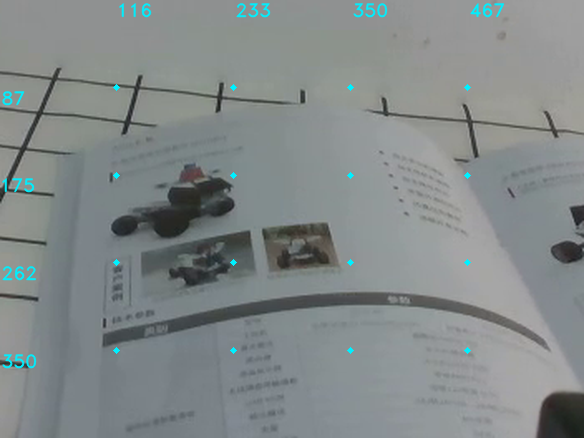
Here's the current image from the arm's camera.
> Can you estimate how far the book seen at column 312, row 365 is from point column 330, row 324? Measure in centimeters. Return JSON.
{"result_cm": 2.3}
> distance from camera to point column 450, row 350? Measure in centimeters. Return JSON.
{"result_cm": 36.8}
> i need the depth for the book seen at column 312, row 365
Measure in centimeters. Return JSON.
{"result_cm": 35.4}
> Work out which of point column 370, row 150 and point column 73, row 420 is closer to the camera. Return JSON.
{"result": "point column 73, row 420"}
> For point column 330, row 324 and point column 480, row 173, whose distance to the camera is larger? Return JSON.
{"result": "point column 480, row 173"}
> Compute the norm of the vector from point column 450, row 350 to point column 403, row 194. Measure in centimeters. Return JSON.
{"result_cm": 10.9}
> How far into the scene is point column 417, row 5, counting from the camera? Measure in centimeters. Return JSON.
{"result_cm": 58.1}
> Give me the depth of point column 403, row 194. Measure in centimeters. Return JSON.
{"result_cm": 45.9}
